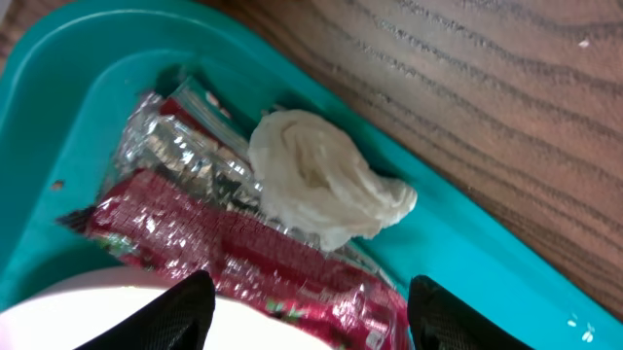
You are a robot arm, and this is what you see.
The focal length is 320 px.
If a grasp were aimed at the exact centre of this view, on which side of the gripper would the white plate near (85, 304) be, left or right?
Left
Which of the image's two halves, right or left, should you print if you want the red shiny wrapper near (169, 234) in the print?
Left
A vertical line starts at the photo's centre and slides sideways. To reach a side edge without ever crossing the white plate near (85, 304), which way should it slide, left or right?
Right
